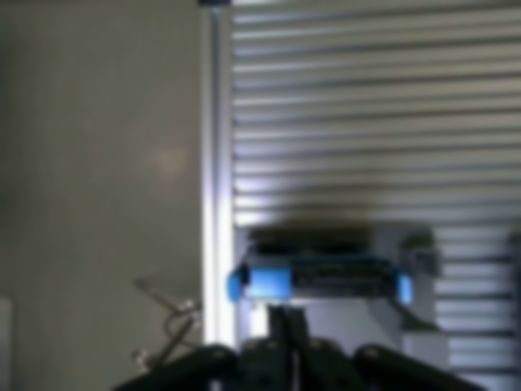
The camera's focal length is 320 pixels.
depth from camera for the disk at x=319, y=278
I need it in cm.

20.5 cm from the camera.

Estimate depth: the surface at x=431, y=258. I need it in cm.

Depth: 31.7 cm.

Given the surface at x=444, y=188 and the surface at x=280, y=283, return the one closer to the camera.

The surface at x=280, y=283 is in front.

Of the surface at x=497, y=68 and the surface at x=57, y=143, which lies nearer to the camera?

Closer: the surface at x=497, y=68

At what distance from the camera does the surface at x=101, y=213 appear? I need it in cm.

Its depth is about 128.9 cm.

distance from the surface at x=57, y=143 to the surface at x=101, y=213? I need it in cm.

The distance is about 35.5 cm.

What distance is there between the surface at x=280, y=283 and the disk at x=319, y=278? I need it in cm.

Estimated: 2.5 cm.

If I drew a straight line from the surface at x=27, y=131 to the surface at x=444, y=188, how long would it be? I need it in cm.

That's roughly 156.7 cm.

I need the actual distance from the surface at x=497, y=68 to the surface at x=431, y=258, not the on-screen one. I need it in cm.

~22.6 cm

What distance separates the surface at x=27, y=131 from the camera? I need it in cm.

Approximately 133.8 cm.

